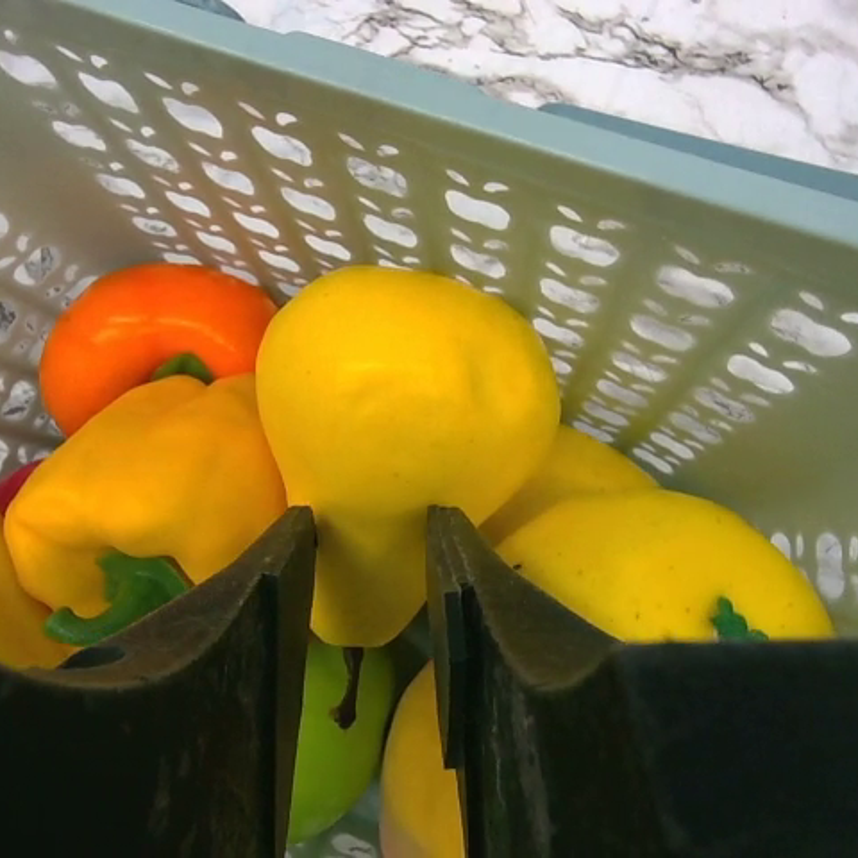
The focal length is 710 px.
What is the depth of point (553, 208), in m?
0.121
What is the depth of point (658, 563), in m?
0.135
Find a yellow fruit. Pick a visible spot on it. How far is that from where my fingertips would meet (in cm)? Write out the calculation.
Where the fingertips would meet: at (369, 519), depth ~ 14.9 cm
Yellow fruit: at (408, 388), depth ~ 13.6 cm
Ahead = object depth - fingertip depth = 13.6 - 14.9 = -1.3 cm
Right of the fingertips ~ 0.8 cm
Down from the fingertips ~ -2.7 cm
Straight-line distance = sqrt(ahead**2 + right**2 + down**2) = sqrt((-1.3)**2 + 0.8**2 + (-2.7)**2) = 3.1 cm
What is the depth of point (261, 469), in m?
0.161
